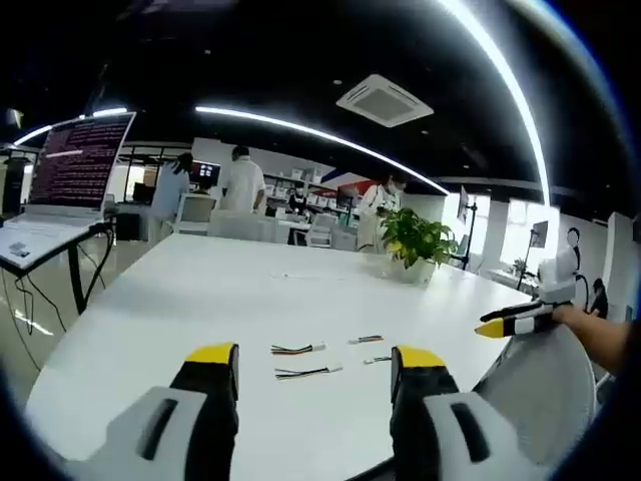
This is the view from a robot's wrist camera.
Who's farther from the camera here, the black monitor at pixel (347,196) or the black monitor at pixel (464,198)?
the black monitor at pixel (347,196)

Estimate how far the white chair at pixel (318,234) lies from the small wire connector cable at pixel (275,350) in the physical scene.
around 2919 mm

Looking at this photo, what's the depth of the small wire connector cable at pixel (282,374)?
around 251 mm

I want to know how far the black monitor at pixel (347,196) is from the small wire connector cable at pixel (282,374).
around 4769 mm

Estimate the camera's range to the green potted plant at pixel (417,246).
around 834 mm

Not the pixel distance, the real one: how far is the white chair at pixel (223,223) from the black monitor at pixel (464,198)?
around 2314 mm

